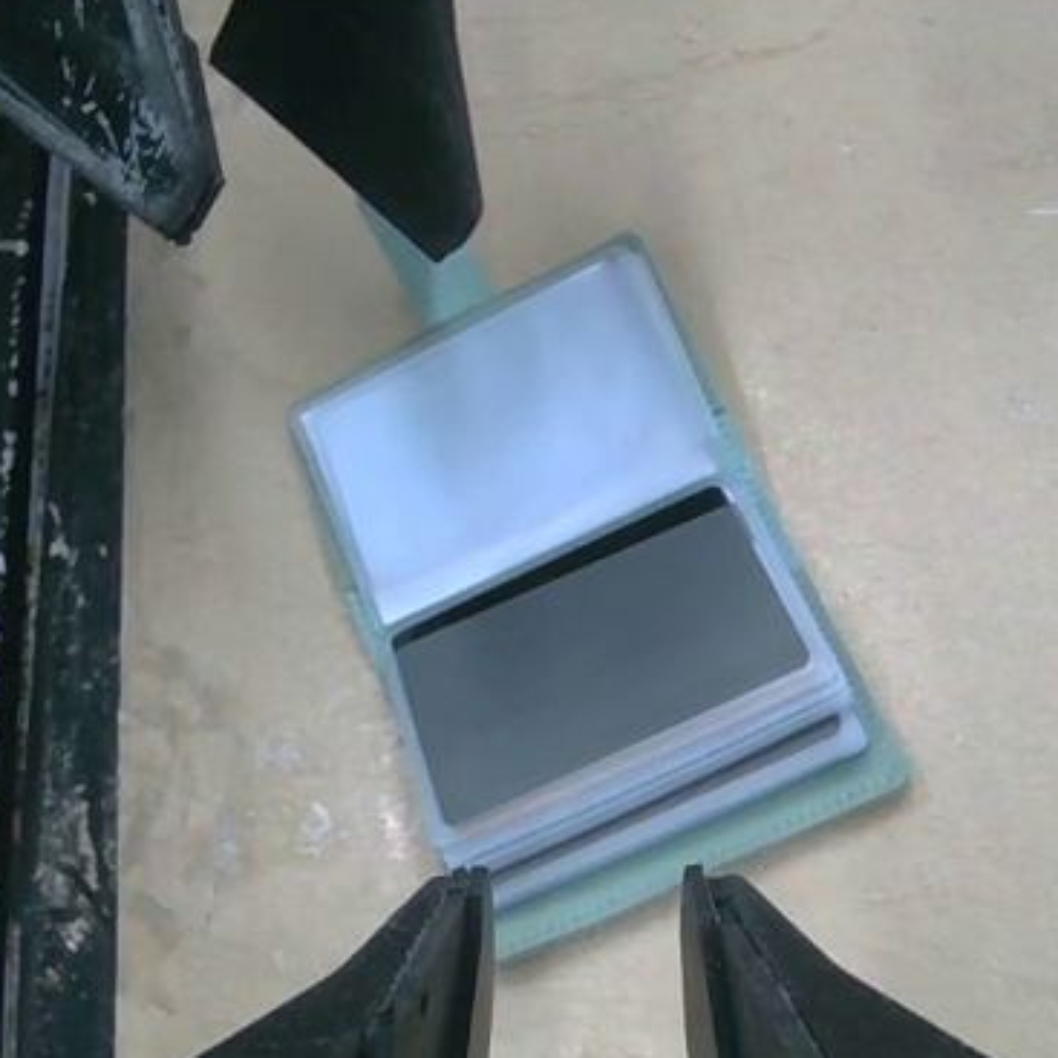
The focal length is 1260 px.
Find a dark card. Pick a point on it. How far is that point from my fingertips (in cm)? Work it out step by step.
Where the fingertips would meet: at (584, 931), depth ~ 14.6 cm
Dark card: at (603, 661), depth ~ 27.8 cm
Forward = object depth - fingertip depth = 27.8 - 14.6 = 13.2 cm
Right of the fingertips ~ 0.2 cm
Down from the fingertips ~ -2.7 cm
Straight-line distance = sqrt(forward**2 + right**2 + down**2) = sqrt(13.2**2 + 0.2**2 + (-2.7)**2) = 13.5 cm
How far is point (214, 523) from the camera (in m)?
0.341
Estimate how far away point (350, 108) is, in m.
0.265
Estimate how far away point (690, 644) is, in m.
0.274
